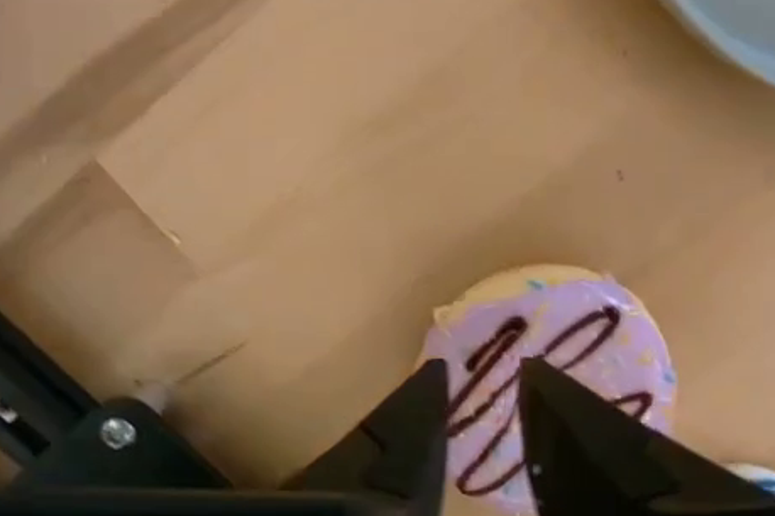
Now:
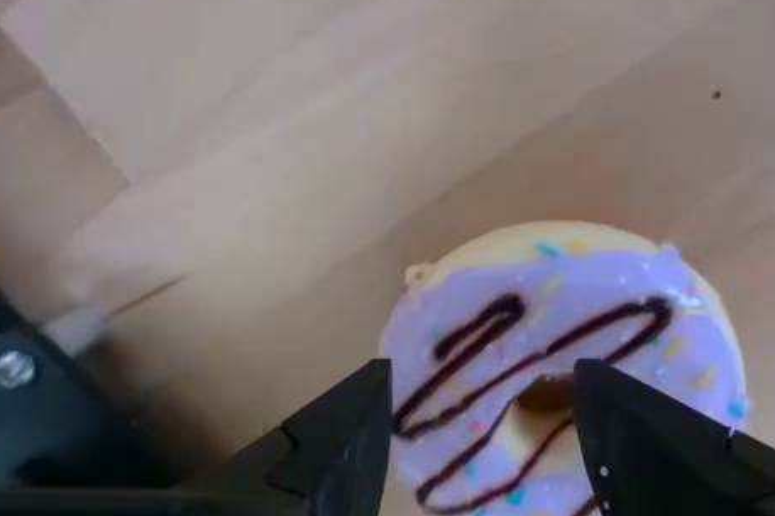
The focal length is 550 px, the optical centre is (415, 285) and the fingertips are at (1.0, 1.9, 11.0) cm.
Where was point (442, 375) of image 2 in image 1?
[475, 380]
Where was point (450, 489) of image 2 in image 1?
[485, 471]
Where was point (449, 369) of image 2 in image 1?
[479, 375]
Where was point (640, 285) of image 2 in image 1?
[597, 299]
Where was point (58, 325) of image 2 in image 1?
[140, 395]
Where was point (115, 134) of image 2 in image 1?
[191, 236]
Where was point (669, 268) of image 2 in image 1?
[611, 287]
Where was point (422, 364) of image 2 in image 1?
[460, 374]
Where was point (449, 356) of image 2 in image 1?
[478, 365]
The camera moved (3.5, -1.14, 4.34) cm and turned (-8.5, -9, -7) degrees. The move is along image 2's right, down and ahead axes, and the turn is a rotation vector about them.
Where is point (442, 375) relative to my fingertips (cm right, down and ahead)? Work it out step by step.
Match in image 1: (475, 380)
Lens distortion: small
Without the rotation = (475, 380) rotated by (8.5, 9, 7) degrees = (556, 311)
Parallax in x = 556 - 442 = 114 px
Pixels from centre = 556 - 415 = 141 px
Depth = (focal length · move right - pixels from centre · move ahead) / parallax = (550 · 3.5 - 141 · 4.34) / 114 = (1925 - 611.94) / 114 = 1313.06 / 114 = 11.5 cm
Right of the camera = (x - centre x) · depth / focal length = (442 - 415) · 11.5 / 550 = 0.6 cm
Down from the camera = (y - centre y) · depth / focal length = (375 - 285) · 11.5 / 550 = 1.9 cm
Offset = (right, down, depth) - fingertips = (0.6, 1.9, 11.5) - (1.0, 1.9, 11.0) = (-0.4, 0.0, 0.5) cm
Is that point where the fingertips would close? maybe
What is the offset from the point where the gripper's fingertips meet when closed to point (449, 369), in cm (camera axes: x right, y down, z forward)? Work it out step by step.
Match in image 1: (479, 375)
Lens distortion: small
Without the rotation = (479, 375) rotated by (8.5, 9, 7) degrees = (561, 307)
Parallax in x = 561 - 449 = 112 px
Pixels from centre = 561 - 415 = 146 px
Depth = (focal length · move right - pixels from centre · move ahead) / parallax = (550 · 3.5 - 146 · 4.34) / 112 = (1925 - 633.64) / 112 = 1291.36 / 112 = 11.5 cm
Right of the camera = (x - centre x) · depth / focal length = (449 - 415) · 11.5 / 550 = 0.7 cm
Down from the camera = (y - centre y) · depth / focal length = (369 - 285) · 11.5 / 550 = 1.8 cm
Offset = (right, down, depth) - fingertips = (0.7, 1.8, 11.5) - (1.0, 1.9, 11.0) = (-0.3, -0.1, 0.5) cm
Is that point where the fingertips would close? maybe
